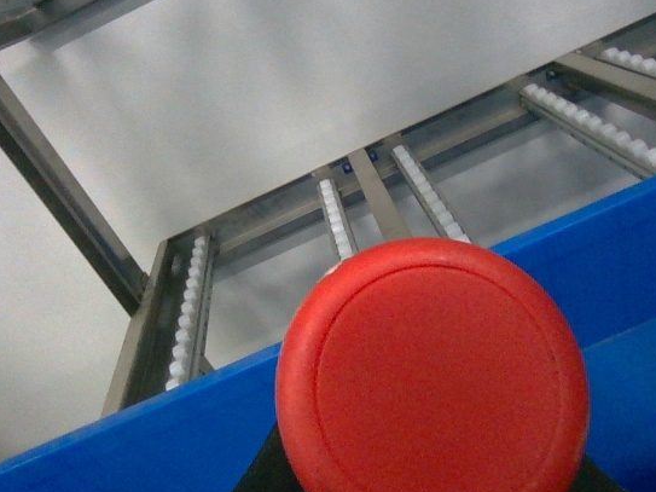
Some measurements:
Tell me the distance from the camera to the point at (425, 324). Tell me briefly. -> Roughly 5.9 cm from the viewpoint.
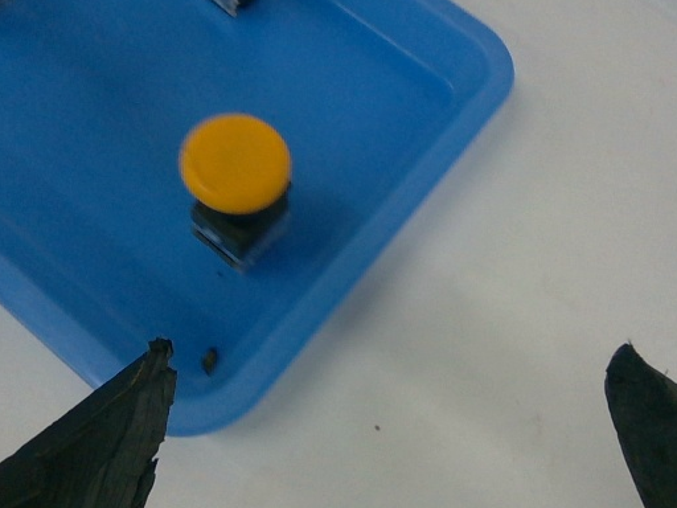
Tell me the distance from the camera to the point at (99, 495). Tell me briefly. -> Roughly 7.6 cm from the viewpoint.
